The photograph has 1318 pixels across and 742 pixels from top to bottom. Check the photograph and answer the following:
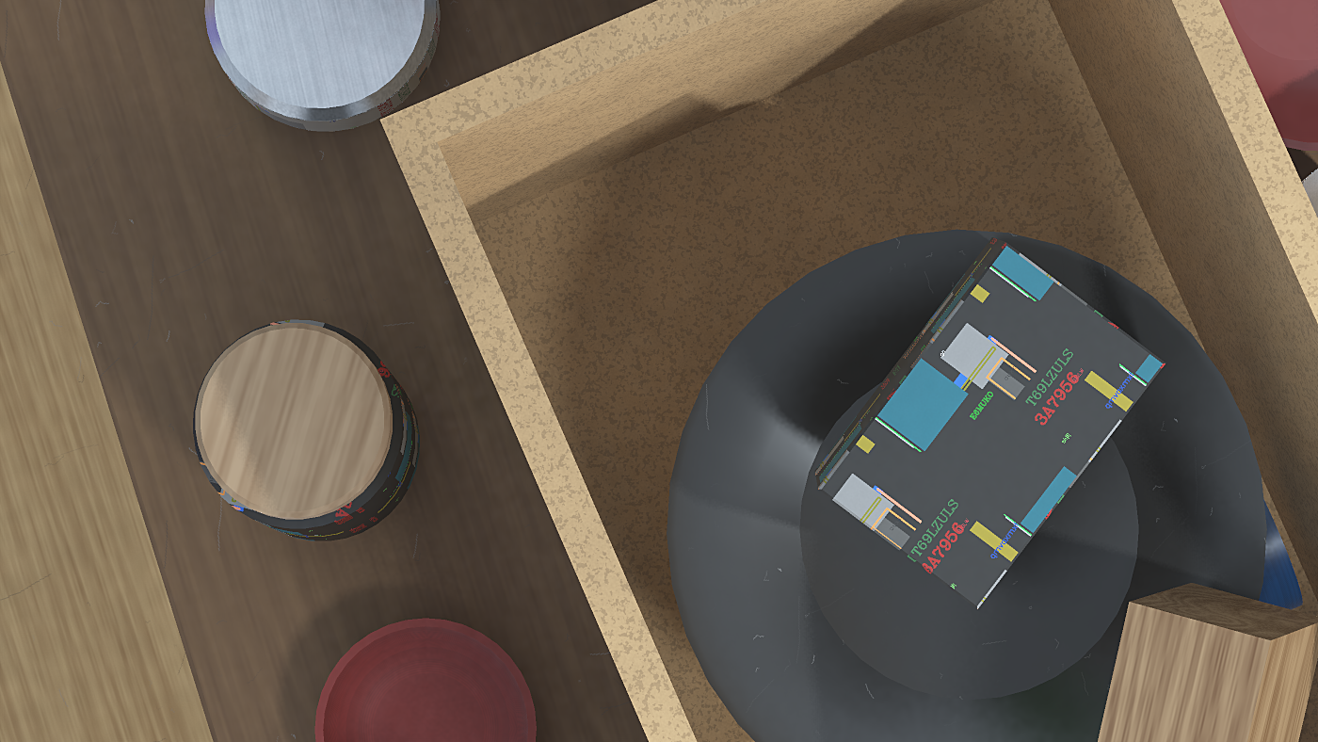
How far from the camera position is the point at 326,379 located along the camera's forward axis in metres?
1.324

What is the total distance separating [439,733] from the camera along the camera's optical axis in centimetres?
143.4

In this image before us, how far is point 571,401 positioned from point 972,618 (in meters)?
0.188

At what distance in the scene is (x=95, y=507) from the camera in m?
2.347

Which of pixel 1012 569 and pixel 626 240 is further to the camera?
pixel 626 240

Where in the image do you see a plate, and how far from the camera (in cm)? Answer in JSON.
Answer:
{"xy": [867, 613], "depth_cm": 135.4}

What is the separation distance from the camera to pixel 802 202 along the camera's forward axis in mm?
1453

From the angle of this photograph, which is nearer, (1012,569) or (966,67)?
(1012,569)

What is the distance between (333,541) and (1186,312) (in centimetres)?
32.8

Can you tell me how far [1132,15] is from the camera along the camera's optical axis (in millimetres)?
1314

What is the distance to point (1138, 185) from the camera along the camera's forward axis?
1437mm

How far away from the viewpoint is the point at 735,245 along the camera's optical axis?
4.761 ft

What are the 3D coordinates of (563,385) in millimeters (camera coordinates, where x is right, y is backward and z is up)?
(-35, -1447, -5)

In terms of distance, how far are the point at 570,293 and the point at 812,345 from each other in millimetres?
135

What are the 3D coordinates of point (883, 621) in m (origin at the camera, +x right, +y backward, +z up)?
(0.078, -1.353, -0.087)

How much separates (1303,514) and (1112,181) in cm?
14.9

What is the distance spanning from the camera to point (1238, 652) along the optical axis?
1232 mm

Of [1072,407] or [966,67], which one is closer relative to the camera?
[1072,407]
